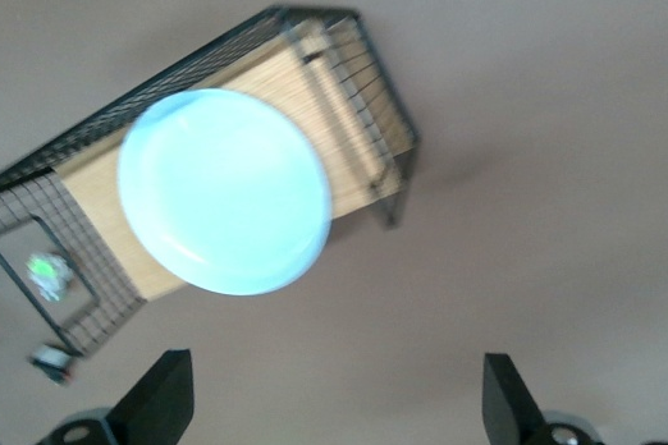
Fingertips to the plate seen at 225,197, what's the distance? Roughly is fine.
Answer:
about 12 inches
